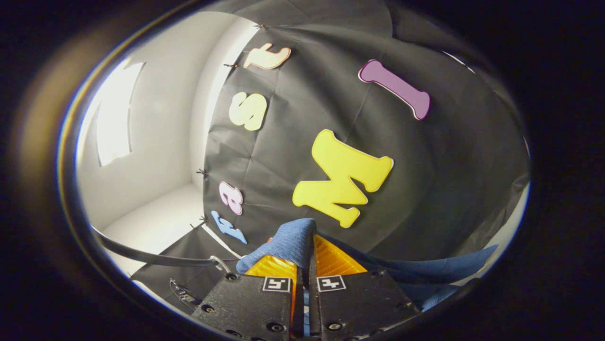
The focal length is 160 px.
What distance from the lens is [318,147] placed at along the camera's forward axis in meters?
0.527

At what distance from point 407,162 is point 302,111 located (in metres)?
0.427

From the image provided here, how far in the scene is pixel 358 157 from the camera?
1.559ft

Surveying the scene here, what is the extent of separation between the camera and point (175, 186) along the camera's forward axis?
179.3 cm

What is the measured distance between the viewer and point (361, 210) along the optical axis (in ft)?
1.705

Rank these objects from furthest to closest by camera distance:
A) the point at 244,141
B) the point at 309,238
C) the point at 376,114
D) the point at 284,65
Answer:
the point at 244,141
the point at 284,65
the point at 376,114
the point at 309,238

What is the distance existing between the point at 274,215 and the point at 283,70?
2.511 feet

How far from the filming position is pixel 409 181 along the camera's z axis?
1.405 ft

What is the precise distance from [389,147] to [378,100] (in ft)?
0.605

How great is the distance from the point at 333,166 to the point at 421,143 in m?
0.327

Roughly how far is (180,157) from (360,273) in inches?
97.60

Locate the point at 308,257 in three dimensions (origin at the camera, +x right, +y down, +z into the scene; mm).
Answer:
(4, 69, 96)

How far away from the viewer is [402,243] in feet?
1.599

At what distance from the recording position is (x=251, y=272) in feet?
0.246

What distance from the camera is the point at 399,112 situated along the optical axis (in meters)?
0.385

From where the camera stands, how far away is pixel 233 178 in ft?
2.572

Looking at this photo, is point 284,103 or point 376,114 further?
point 284,103

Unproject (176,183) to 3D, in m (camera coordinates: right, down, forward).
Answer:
(-2.027, 0.157, 1.798)

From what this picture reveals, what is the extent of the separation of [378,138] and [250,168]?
574 mm

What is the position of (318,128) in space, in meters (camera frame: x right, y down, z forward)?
(0.055, -0.185, 0.519)

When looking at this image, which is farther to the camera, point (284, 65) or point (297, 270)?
point (284, 65)

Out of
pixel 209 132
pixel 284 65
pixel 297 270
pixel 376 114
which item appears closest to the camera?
pixel 297 270

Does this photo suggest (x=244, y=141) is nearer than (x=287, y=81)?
No
